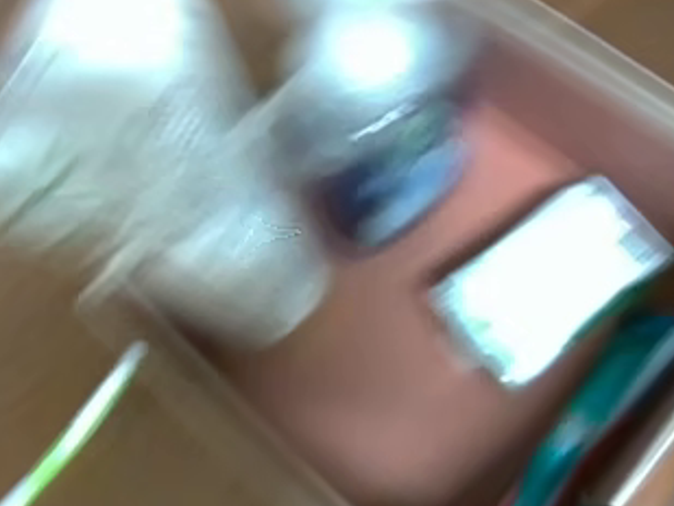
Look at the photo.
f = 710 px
i need the depth for pixel <552, 474>
About 28.2 cm.
depth from camera for pixel <393, 249>
Looks like 34.8 cm.
Pixel <193, 408> to pixel <443, 199>, how far?
Roughly 15.8 cm.
How far off is pixel <193, 408> from whoever took this picture?
I'd say 34.0 cm.
Let me know the depth of pixel <489, 22>.
Around 28.9 cm.
In the actual world, pixel <552, 474> is how far from pixel <378, 459>?
Roughly 7.7 cm in a straight line.
How far away from the viewer does pixel <430, 254> sit?
It's 34.3 cm away.
Pixel <378, 459> is how far from the camera?
The depth is 31.4 cm.
